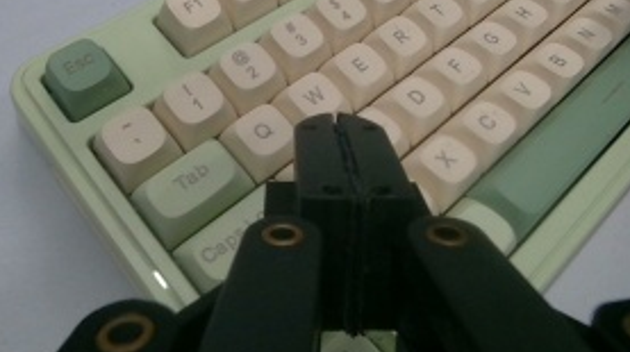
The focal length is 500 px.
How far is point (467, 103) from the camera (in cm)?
15.2
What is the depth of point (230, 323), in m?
0.06
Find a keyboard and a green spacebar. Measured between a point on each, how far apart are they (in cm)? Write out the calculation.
Keyboard: pixel (478, 10), depth ~ 16.9 cm
Green spacebar: pixel (524, 185), depth ~ 13.3 cm
Gap in the image plane ~ 5.6 cm
Depth gap = 16.9 - 13.3 = 3.6 cm
Straight-line distance = sqrt(gap in the image plane**2 + depth gap**2) = sqrt(5.6**2 + 3.6**2) = 6.7 cm
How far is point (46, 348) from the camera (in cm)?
13.1
